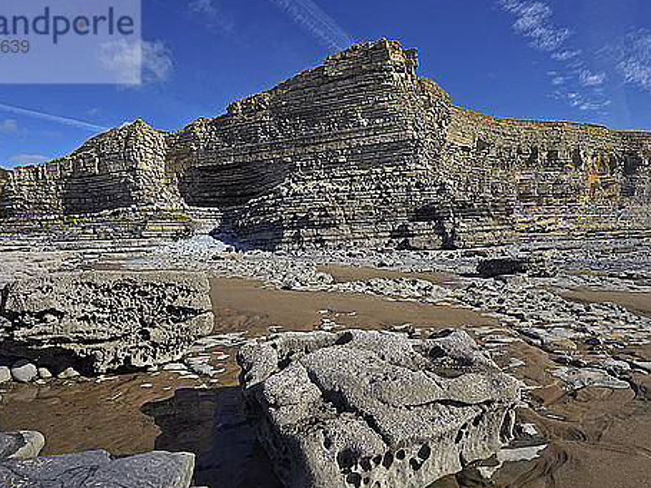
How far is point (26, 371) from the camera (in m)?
3.407
